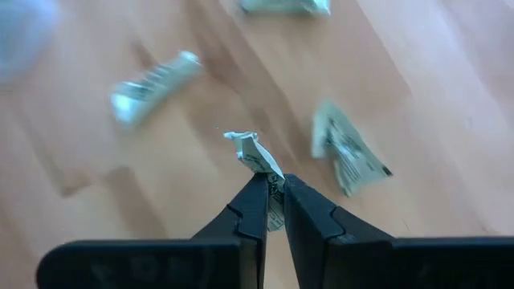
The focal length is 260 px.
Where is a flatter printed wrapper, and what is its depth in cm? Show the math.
Pixel: (338, 141)
Edge pixels: (314, 117), (367, 183)
Size in pixels = √((367 - 314)² + (183 - 117)²) = 85 px
True size ≈ 5.1 cm
Depth = focal length · true size / size in pixels = 260 · 5.1 / 85 = 15.6 cm
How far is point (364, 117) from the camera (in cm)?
16.3
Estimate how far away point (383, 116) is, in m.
0.163
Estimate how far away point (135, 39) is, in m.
0.163
